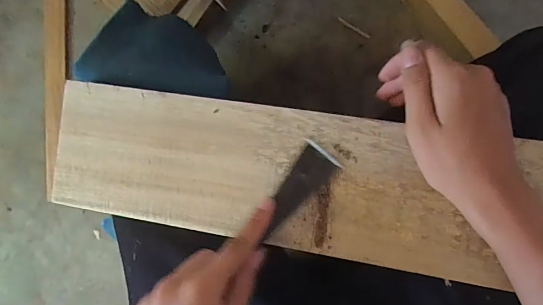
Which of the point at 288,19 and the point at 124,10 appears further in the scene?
the point at 288,19

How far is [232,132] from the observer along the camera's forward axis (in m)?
0.339

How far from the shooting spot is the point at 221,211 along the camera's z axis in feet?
1.104

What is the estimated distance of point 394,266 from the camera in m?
0.290

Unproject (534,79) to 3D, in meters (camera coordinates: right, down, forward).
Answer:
(0.268, -0.074, 0.356)

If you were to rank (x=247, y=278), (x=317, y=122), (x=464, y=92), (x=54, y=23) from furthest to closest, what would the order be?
(x=54, y=23) > (x=317, y=122) > (x=247, y=278) > (x=464, y=92)

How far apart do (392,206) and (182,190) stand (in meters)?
0.187

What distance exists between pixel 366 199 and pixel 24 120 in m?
0.602

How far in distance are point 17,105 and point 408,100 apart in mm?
645

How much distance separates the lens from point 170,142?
0.357m

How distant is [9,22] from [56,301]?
46.3 cm

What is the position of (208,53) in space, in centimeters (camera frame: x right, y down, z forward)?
(-7.1, -11.5, 46.0)

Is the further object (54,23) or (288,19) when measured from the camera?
(54,23)

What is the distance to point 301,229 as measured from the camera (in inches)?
12.35

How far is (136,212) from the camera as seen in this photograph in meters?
0.363

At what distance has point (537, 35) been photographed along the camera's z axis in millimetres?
350

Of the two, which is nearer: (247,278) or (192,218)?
(247,278)

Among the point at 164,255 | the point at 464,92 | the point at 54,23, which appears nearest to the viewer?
the point at 464,92

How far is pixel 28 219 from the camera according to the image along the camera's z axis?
658 mm

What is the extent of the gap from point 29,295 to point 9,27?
0.444 meters

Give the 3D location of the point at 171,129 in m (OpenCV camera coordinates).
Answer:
(-0.090, -0.020, 0.358)

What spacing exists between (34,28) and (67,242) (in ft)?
1.148

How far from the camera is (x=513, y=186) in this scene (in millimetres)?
239
